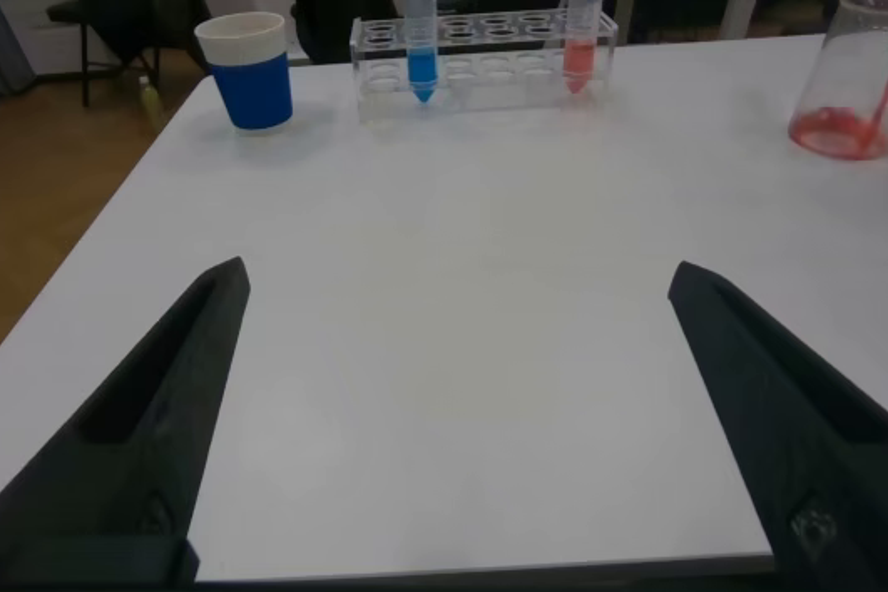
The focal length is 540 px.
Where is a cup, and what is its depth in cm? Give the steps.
Location: (243, 39)
Edges: (212, 76), (289, 68)
Size in pixels = sqrt((289 - 212)^2 + (76 - 68)^2) = 77 px
Actual size: about 6.6 cm
Depth = focal length * actual size / size in pixels = 540 * 6.6 / 77 = 46.3 cm
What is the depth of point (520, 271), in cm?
34.3
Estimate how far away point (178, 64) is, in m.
2.875
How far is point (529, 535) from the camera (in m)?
0.221
